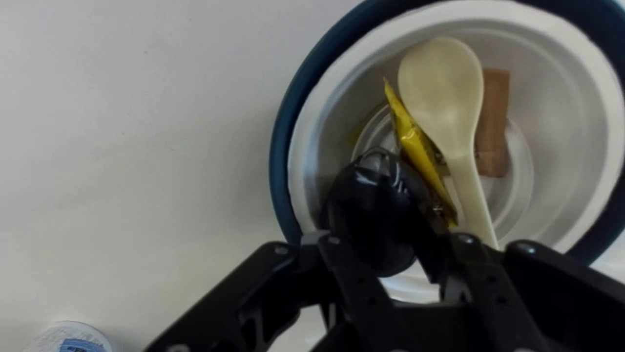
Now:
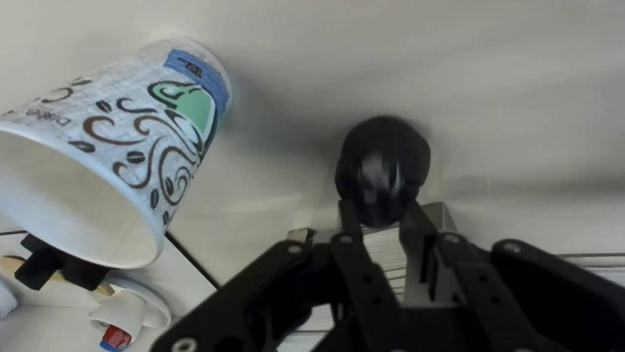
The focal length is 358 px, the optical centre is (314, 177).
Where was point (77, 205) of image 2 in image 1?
out of view
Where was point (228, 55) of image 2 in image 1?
[109, 331]
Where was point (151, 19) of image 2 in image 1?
[51, 313]
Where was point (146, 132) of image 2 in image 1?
out of view
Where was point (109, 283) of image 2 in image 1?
out of view
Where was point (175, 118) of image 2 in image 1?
out of view
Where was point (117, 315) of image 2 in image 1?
out of view
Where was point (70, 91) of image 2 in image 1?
out of view
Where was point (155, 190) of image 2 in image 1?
out of view
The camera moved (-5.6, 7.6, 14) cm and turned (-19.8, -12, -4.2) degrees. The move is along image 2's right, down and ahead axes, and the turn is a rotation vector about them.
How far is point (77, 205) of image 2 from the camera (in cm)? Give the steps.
In image 1: out of view, so can't triangulate
Estimated depth ~ 18.0 cm
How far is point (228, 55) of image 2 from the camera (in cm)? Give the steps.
In image 1: (109, 331)
Lens distortion: small
With the camera's turn undone = (109, 331) rotated by (19.8, 12, 4.2) degrees = (205, 181)
Parallax in y = 181 - 55 = 126 px
Pixels from centre = 181 - 177 = 4 px
Depth = (focal length * move down - pixels from centre * move ahead) / parallax = (358 * 7.6 - 4 * 14) / 126 = (2720.8 - 56) / 126 = 2664.8 / 126 = 21.1 cm
